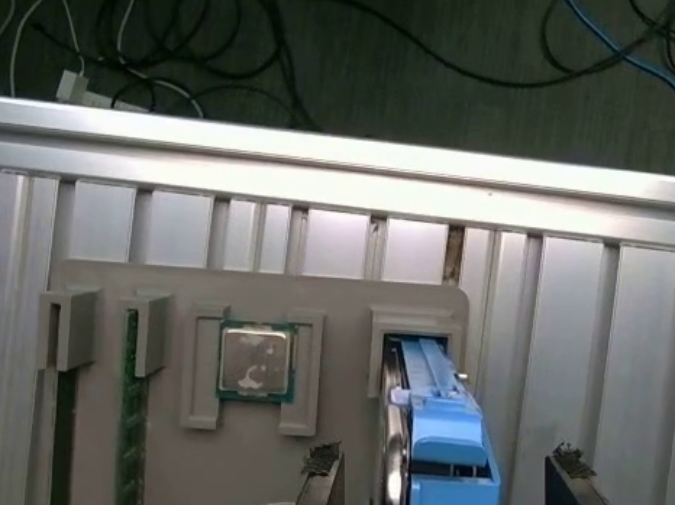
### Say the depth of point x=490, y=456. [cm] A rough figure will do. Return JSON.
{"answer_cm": 13}

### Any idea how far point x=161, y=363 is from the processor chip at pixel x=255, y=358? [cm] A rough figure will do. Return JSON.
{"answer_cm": 5}

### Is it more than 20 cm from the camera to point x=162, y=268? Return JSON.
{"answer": true}

